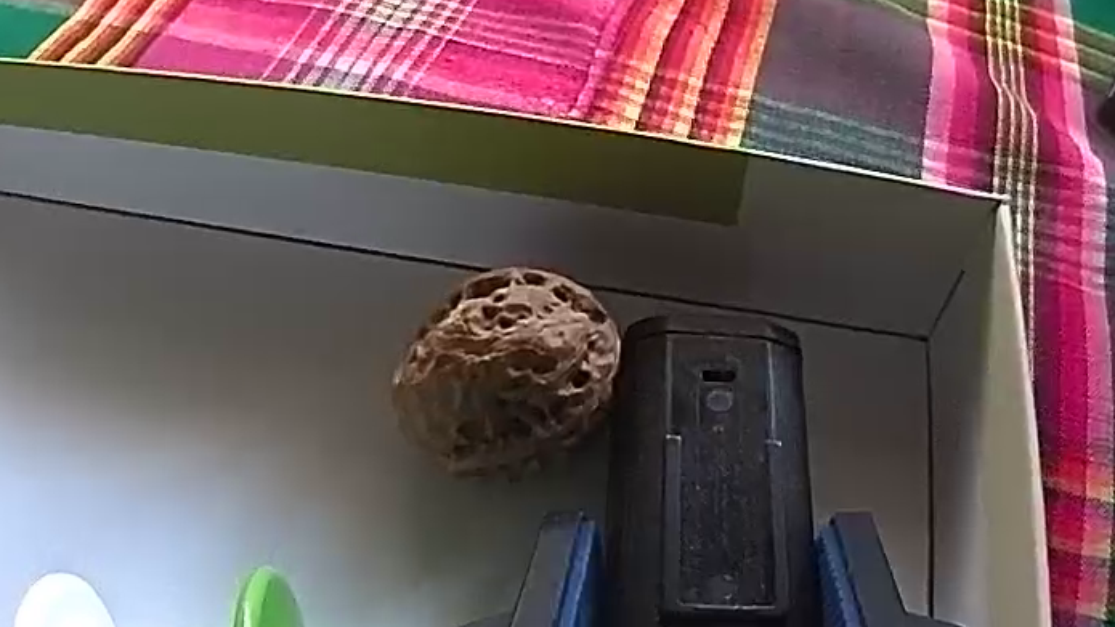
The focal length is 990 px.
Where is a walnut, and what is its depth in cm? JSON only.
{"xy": [504, 380], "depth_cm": 11.9}
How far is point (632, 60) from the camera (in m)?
0.199
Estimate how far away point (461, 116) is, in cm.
13.5
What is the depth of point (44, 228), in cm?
15.3
